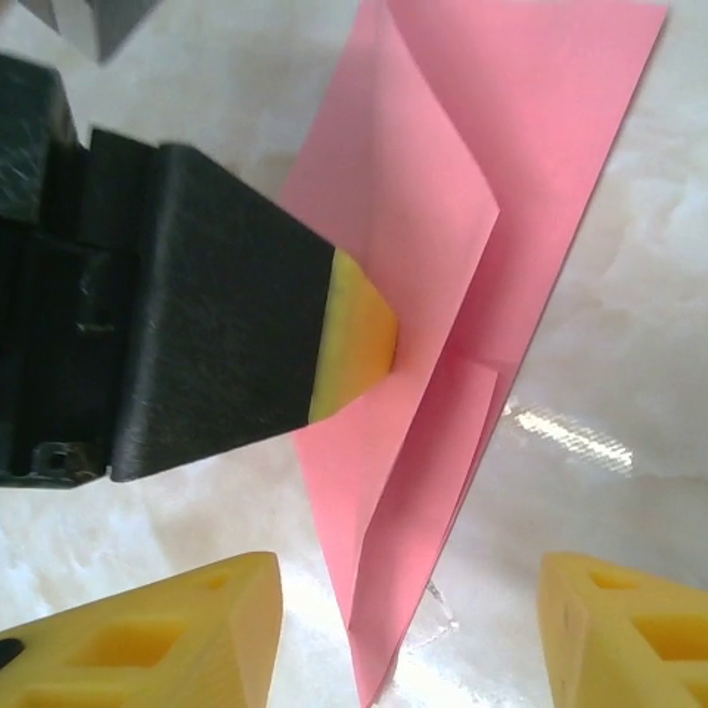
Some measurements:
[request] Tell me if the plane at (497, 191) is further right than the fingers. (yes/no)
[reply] Yes
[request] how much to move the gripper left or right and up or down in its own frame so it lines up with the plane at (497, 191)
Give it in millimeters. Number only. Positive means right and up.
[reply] 24, 46
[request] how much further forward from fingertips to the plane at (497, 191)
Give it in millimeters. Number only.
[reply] 91
